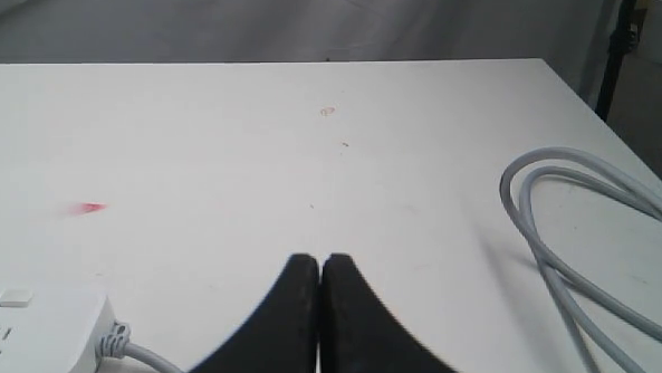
Q1. What's the depth of the switch @ (12, 297) in this frame?
a: 32 centimeters b: 79 centimeters c: 50 centimeters
A1. a

Q2. Tell me the sideways distance I'd have to cover to line up with the switch @ (12, 297).
a: 17 centimeters to the left b: 17 centimeters to the right
A2. a

